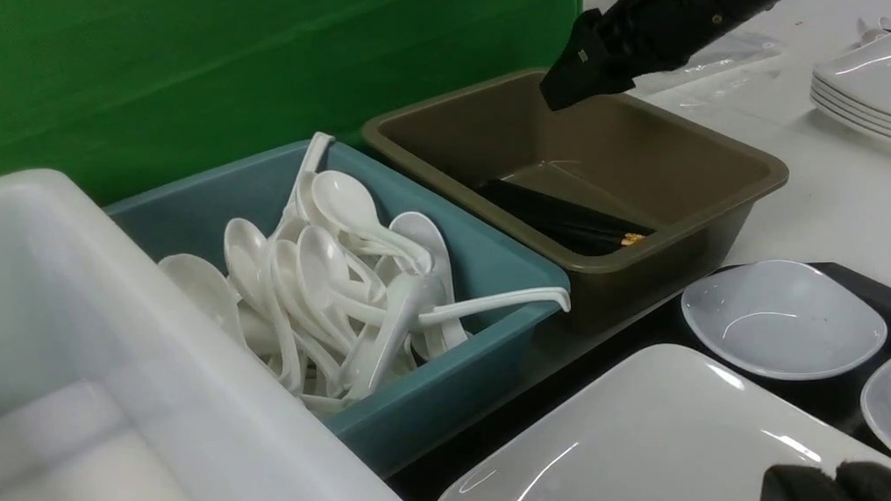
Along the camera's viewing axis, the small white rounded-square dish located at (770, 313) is 0.606 m out.
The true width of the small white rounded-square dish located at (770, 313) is 0.137 m.
